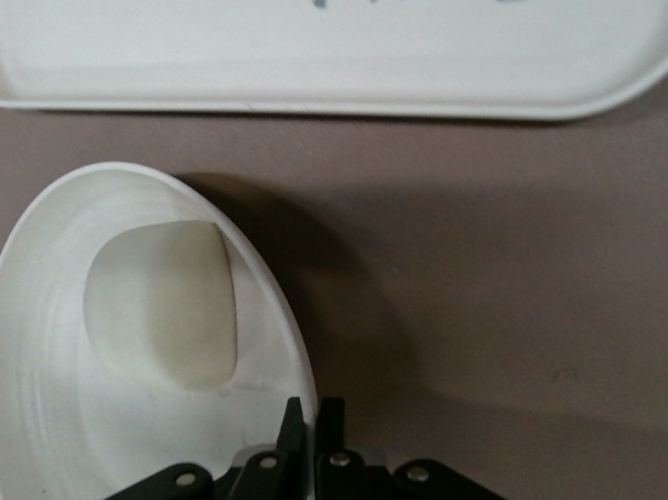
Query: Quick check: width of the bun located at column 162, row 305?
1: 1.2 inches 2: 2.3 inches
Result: 2
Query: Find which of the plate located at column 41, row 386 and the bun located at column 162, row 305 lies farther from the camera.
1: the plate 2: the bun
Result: 1
